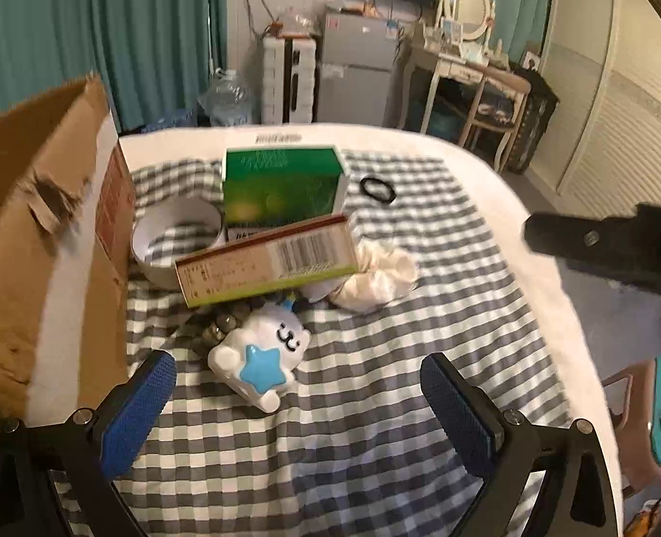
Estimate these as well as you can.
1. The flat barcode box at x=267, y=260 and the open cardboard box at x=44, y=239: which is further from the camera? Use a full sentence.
Out of the flat barcode box at x=267, y=260 and the open cardboard box at x=44, y=239, the one further from the camera is the flat barcode box.
